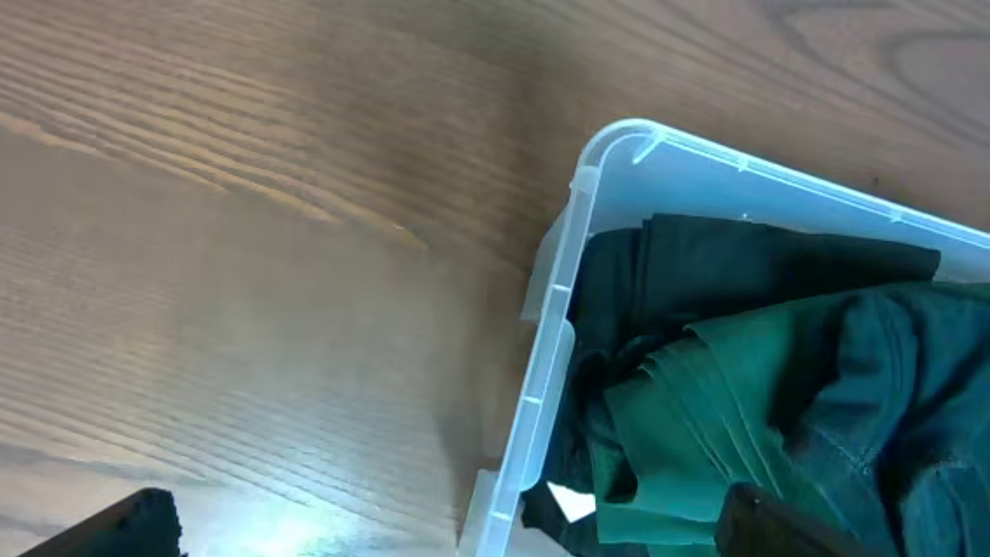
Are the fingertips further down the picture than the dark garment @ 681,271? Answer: yes
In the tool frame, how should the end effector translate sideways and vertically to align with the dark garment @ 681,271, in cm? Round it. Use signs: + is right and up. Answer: (13, -4)
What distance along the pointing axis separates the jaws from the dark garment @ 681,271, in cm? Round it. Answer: 21
